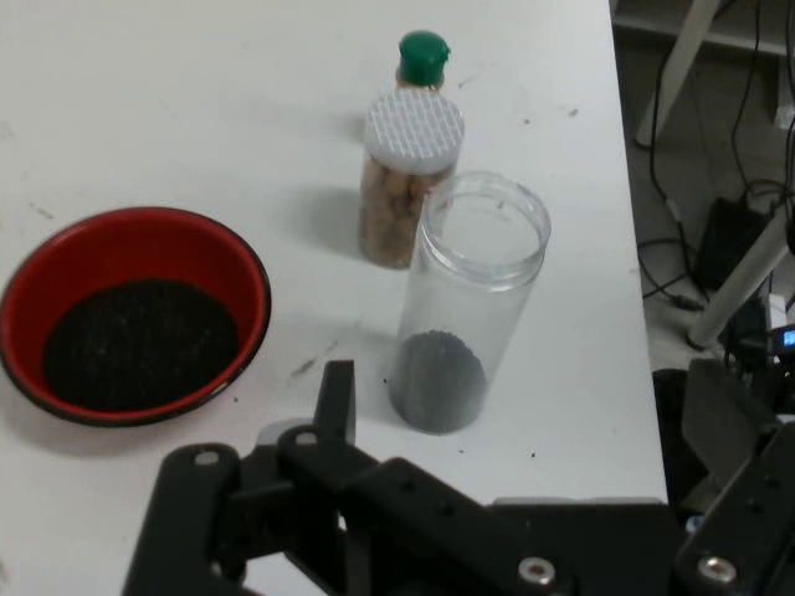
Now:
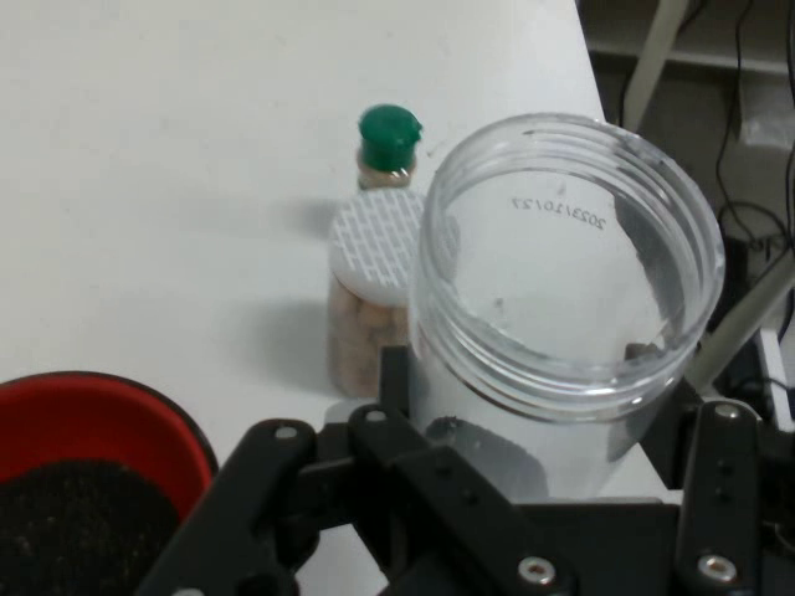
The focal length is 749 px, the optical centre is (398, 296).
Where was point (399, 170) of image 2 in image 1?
[429, 86]
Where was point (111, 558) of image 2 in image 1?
[185, 340]
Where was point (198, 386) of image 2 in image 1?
[254, 242]
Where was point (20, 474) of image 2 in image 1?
[120, 283]
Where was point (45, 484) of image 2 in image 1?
[138, 290]
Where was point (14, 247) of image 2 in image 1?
[118, 127]
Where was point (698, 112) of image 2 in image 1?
[735, 97]
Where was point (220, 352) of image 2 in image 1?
[273, 219]
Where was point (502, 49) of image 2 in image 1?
[534, 3]
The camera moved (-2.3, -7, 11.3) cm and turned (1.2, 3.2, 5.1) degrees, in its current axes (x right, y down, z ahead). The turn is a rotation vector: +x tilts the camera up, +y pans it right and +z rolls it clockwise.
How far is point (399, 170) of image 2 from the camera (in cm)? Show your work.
Same point in image 1: (429, 86)
Lens distortion: small
Corrected for the turn = (429, 86) rotated by (-1.2, -3.2, -5.1) degrees = (369, 103)
Shift in y = 103 − 170 = -67 px
Pixels from centre = 103 − 296 = -193 px
Depth = (focal length × move down − pixels from centre × move ahead) / shift = (749 × (-7) − (-193) × 11.3) / (-67) = (-5243 − (-2180.9)) / (-67) = -3062.1 / (-67) = 45.7 cm
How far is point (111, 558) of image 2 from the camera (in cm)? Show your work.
Same point in image 1: (185, 340)
Lens distortion: small
Corrected for the turn = (185, 340) rotated by (-1.2, -3.2, -5.1) degrees = (144, 378)
Shift in y = 378 − 558 = -180 px
Pixels from centre = 378 − 296 = 82 px
Depth = (focal length × move down − pixels from centre × move ahead) / shift = (749 × (-7) − 82 × 11.3) / (-180) = (-5243 − 926.6) / (-180) = -6169.6 / (-180) = 34.3 cm
